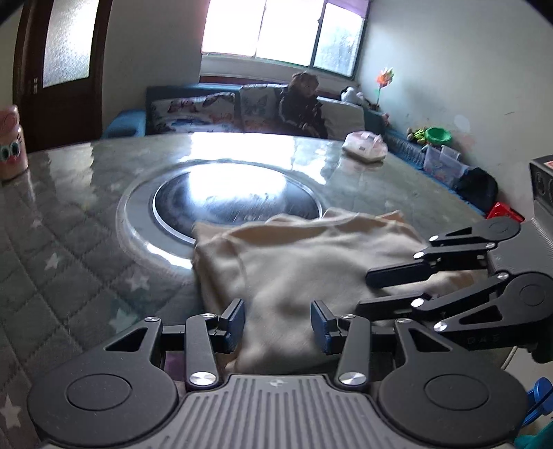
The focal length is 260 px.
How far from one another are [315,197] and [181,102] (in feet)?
5.240

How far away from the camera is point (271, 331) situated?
5.97 inches

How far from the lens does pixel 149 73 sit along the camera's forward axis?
1.406 m

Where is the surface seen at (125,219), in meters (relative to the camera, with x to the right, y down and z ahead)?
(-0.177, -0.028, 0.261)

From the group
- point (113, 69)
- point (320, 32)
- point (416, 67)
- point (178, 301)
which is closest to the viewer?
point (178, 301)

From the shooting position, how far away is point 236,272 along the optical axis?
192 millimetres

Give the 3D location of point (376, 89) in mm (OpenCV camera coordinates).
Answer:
(1184, -1859, 2537)

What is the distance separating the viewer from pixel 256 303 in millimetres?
169

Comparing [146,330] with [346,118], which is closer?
[146,330]

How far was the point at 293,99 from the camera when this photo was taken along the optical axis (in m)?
1.667

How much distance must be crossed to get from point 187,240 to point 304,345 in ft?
0.542

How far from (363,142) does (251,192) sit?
1.289ft

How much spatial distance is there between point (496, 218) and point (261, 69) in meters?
2.779

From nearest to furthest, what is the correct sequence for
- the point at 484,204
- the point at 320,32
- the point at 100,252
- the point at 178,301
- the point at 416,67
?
the point at 178,301, the point at 100,252, the point at 484,204, the point at 416,67, the point at 320,32

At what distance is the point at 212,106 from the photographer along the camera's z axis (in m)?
1.588

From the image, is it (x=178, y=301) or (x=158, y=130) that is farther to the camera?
(x=158, y=130)

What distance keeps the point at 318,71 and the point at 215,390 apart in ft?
10.856

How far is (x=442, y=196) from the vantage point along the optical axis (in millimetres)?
539

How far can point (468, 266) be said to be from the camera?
163mm

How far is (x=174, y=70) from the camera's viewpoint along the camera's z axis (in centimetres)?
148.6

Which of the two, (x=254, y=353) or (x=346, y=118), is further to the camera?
(x=346, y=118)

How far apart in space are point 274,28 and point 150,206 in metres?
2.947

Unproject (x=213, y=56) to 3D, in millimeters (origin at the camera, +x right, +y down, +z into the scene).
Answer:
(-632, -1835, 1979)
